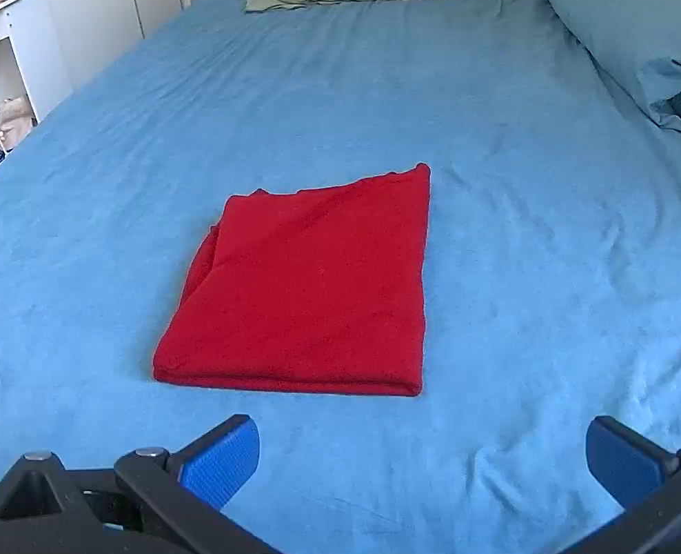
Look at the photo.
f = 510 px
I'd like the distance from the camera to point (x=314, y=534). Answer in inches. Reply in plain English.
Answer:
In camera coordinates, point (x=314, y=534) has a depth of 11.9 inches.
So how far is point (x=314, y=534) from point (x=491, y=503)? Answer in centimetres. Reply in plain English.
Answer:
Going straight from point (x=314, y=534) to point (x=491, y=503) covers 11.7 centimetres.
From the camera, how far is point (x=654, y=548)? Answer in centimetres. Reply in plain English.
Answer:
Relative to the camera, point (x=654, y=548) sits at a depth of 5.4 centimetres.
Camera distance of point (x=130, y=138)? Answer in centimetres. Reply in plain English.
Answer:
Point (x=130, y=138) sits 85.5 centimetres from the camera.
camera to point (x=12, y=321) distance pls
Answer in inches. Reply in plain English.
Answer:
The camera sees point (x=12, y=321) at a depth of 20.3 inches.
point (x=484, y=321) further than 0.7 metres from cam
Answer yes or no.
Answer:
No.
